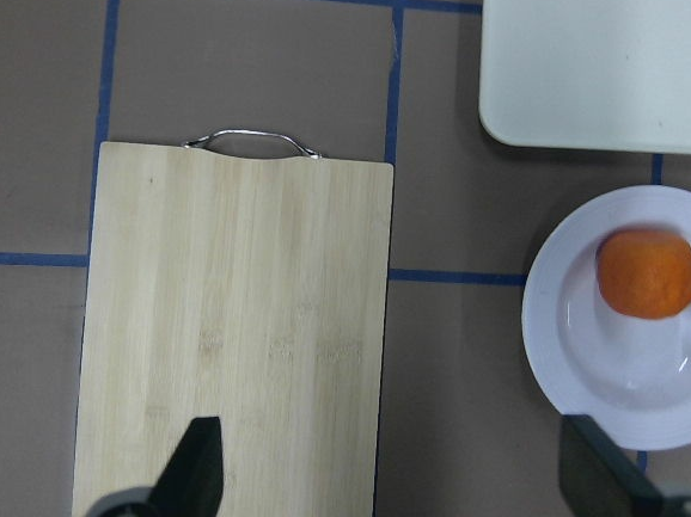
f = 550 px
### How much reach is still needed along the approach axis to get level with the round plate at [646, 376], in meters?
Around 0.301 m to go.

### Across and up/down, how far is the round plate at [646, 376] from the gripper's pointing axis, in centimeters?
Move the gripper 24.6 cm to the right and 9.8 cm down.

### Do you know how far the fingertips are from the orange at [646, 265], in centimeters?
My estimate: 34.7 cm.

